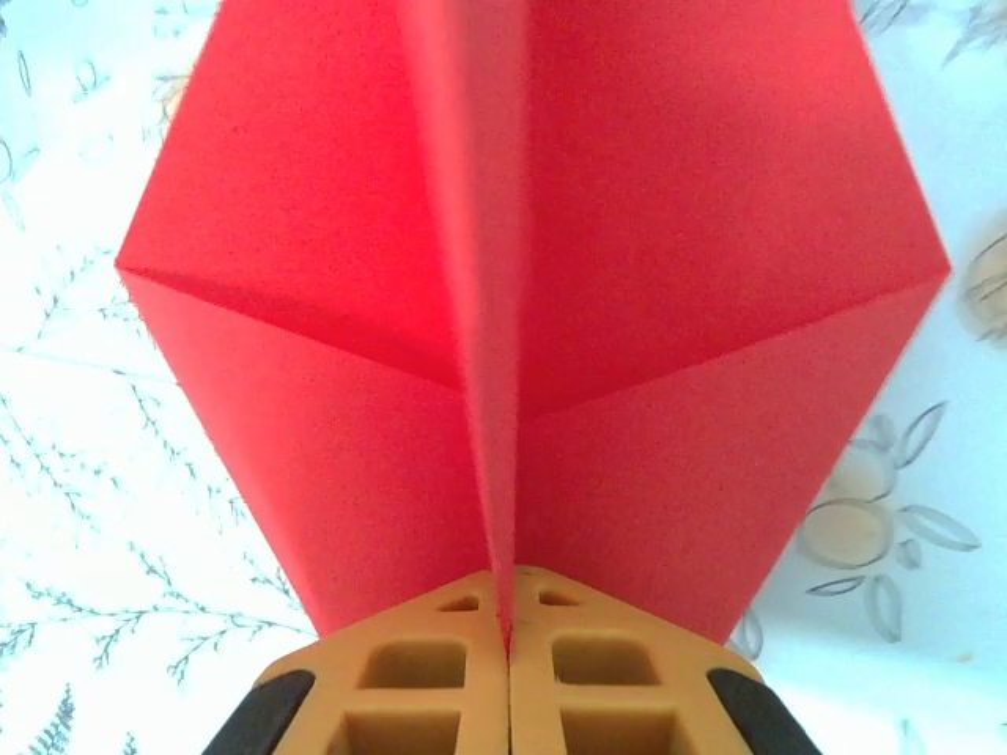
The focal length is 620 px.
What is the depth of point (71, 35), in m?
0.12
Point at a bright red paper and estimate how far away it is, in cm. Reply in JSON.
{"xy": [546, 283], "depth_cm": 7.8}
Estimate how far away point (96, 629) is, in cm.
13.3
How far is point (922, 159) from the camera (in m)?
0.09
